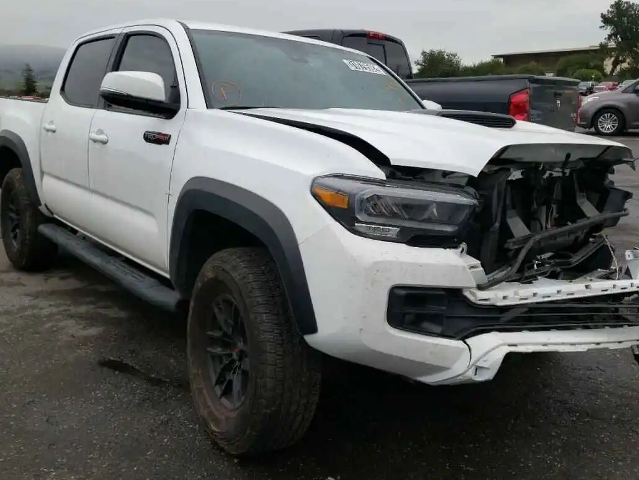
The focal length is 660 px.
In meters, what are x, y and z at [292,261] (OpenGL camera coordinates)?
(-0.09, -0.07, -2.25)

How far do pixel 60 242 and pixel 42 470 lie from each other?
6.91 feet

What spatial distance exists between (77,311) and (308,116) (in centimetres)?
247

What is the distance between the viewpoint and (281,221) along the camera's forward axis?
91.5 inches

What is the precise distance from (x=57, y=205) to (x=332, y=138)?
8.92ft

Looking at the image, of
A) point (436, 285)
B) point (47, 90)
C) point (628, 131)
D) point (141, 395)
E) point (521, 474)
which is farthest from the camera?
point (628, 131)

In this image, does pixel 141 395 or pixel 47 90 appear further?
pixel 47 90

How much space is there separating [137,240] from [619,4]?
8524cm

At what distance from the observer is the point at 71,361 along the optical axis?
3.66 meters

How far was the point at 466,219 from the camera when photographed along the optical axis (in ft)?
7.43

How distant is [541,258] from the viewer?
2.71 meters

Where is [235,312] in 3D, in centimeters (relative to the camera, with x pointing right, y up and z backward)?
(-34, -29, -269)

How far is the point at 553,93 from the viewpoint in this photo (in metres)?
8.39

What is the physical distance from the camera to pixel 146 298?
327 cm

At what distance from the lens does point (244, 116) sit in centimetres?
281

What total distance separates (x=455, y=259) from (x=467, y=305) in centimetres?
16

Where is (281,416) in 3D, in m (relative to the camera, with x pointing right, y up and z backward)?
(-0.14, -0.64, -2.40)

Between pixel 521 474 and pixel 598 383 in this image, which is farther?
pixel 598 383

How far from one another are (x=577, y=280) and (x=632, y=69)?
6860cm

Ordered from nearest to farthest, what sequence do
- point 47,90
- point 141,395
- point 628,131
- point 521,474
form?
1. point 521,474
2. point 141,395
3. point 47,90
4. point 628,131

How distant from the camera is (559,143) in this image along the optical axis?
2.59 meters

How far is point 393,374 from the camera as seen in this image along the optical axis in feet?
7.68
